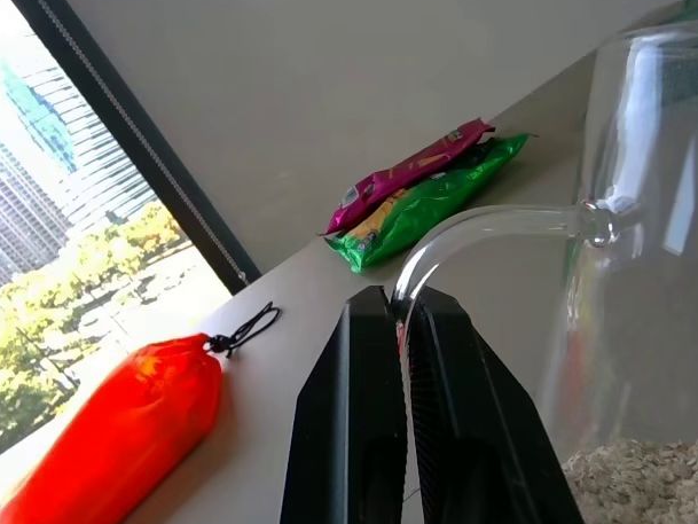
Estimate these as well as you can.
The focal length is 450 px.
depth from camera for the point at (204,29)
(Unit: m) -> ~0.784m
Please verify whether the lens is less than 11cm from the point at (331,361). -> yep
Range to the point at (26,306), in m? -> ~1.042m
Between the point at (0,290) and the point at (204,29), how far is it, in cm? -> ~75.8cm
